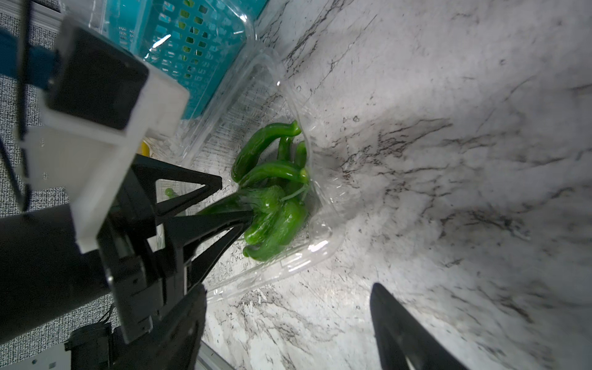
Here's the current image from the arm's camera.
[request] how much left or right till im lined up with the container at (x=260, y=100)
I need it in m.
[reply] It's 0.03 metres to the left.
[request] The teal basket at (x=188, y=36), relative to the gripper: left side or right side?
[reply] left
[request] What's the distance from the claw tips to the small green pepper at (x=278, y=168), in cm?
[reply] The gap is 9 centimetres.
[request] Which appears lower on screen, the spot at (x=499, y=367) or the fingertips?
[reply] The spot at (x=499, y=367) is lower in the image.
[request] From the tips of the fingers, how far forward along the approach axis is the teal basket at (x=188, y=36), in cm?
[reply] Roughly 18 centimetres.
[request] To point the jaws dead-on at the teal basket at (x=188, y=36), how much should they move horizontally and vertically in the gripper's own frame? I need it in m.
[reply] The in-plane displacement from the gripper axis to the teal basket at (x=188, y=36) amounts to 0.10 metres to the left and 0.11 metres up.
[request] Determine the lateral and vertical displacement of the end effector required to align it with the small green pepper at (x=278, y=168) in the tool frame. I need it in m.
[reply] You'd move 0.01 metres to the left and 0.02 metres up.
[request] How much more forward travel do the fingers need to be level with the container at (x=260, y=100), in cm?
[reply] The container at (x=260, y=100): 18 centimetres.
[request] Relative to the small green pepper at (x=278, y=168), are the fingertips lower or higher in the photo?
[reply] In the photo, the fingertips appear lower than the small green pepper at (x=278, y=168).
